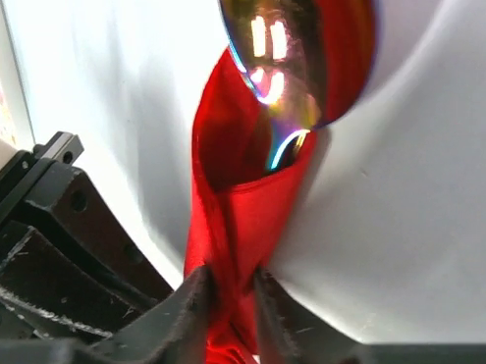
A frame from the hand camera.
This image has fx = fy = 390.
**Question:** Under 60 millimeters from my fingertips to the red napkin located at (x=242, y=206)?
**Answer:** yes

